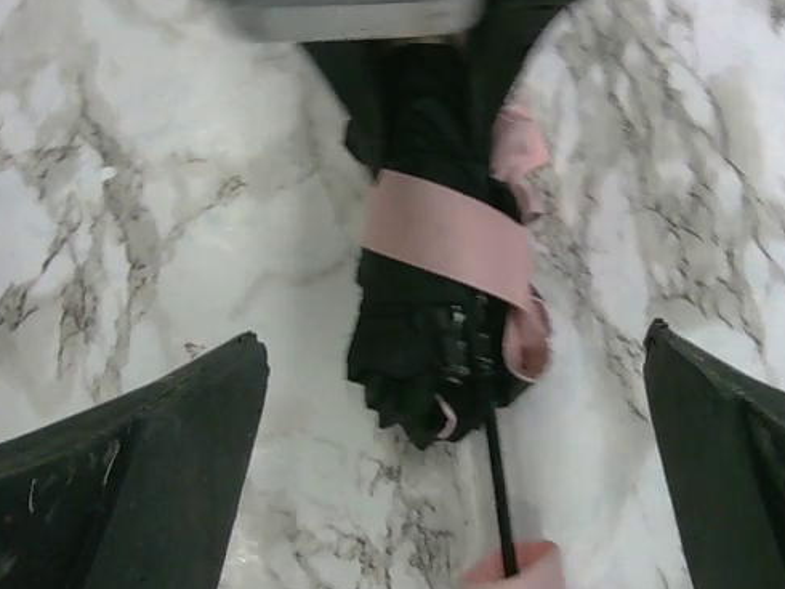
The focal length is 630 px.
Can you tell if your hand is to the left of the thin dark shaft at <510, 557>? True or false?
=> true
Which way should the gripper move sideways to get away from the pale pink fabric compact umbrella at <423, 224>, left or right?
=> right
